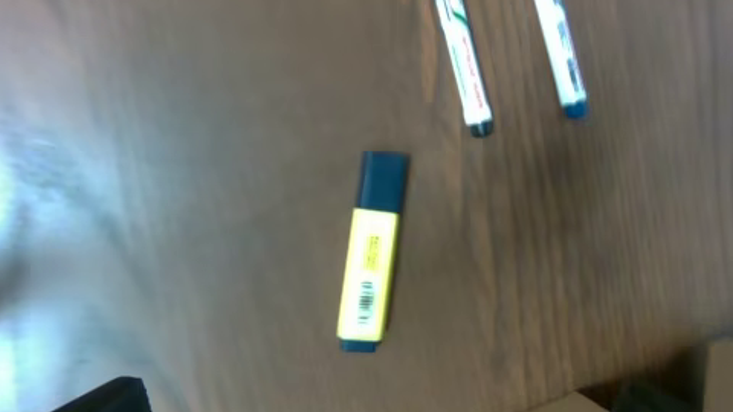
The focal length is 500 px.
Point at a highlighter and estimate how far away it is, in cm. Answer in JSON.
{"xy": [364, 309], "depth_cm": 28.5}
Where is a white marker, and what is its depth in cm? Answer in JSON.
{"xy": [452, 14], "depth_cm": 28.4}
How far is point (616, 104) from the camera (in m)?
0.327
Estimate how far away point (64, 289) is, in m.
0.265
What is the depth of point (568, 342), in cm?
33.2
